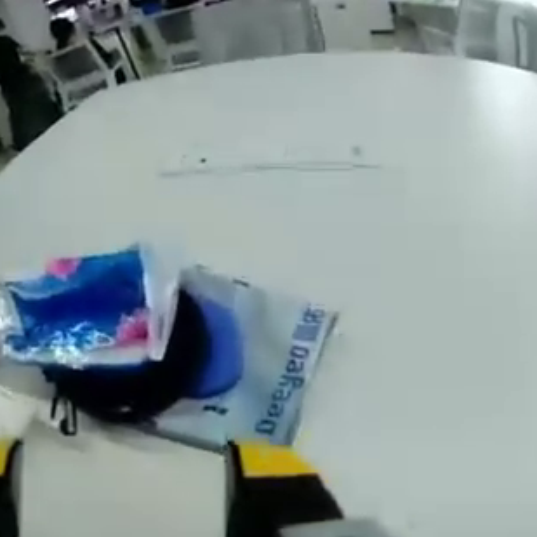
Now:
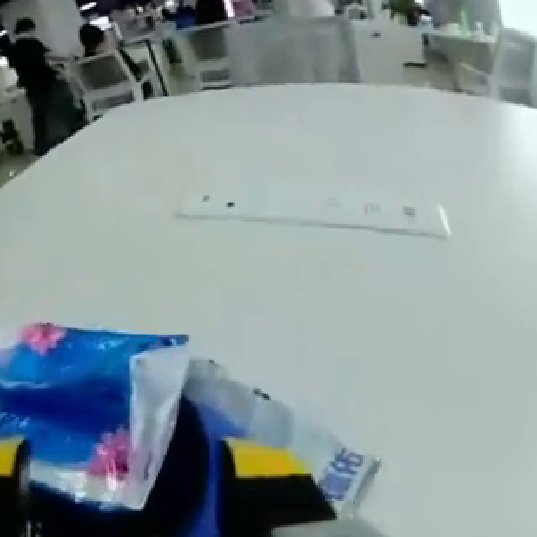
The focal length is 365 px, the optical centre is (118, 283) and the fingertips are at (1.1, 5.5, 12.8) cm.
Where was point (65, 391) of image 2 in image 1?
[92, 286]
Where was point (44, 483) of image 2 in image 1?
[76, 368]
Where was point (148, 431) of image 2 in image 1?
[159, 302]
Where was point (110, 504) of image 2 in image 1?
[133, 363]
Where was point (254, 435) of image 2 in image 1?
[238, 314]
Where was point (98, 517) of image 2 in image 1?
[123, 375]
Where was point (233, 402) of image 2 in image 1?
[218, 290]
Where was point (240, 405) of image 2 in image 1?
[224, 292]
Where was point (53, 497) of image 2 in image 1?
[83, 374]
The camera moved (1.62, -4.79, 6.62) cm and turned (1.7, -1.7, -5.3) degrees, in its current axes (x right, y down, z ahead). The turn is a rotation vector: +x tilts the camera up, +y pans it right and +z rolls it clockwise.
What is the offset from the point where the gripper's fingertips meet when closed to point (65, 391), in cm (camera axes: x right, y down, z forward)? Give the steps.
Match in image 1: (92, 286)
Lens distortion: small
Corrected for the turn = (92, 286) rotated by (-1.7, 1.7, 5.3) degrees = (102, 295)
Shift in y = 295 − 391 = -96 px
Pixels from centre = 295 − 283 = 12 px
Depth = (focal length × move down − pixels from centre × move ahead) / shift = (365 × (-4.79) − 12 × 6.62) / (-96) = (-1748.35 − 79.44) / (-96) = -1827.79 / (-96) = 19.0 cm
Right of the camera ≈ -2.9 cm
Down from the camera ≈ 5.9 cm
From the fingertips = (right, down, depth) − fingertips = (-2.9, 5.9, 19.0) − (1.1, 5.5, 12.8) = (-4.0, 0.4, 6.2) cm
Would the fingertips close on that exact spot? no
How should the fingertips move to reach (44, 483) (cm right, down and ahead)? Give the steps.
Match in image 1: (76, 368)
Lens distortion: too large to triangulate
Estimated depth ≈ 16.9 cm
Right of the camera ≈ -3.9 cm
Down from the camera ≈ 10.6 cm
From the fingertips = (right, down, depth) − fingertips = (-3.9, 10.6, 16.9) − (1.1, 5.5, 12.8) = (-5.0, 5.1, 4.1) cm
Would the fingertips close on that exact spot? no
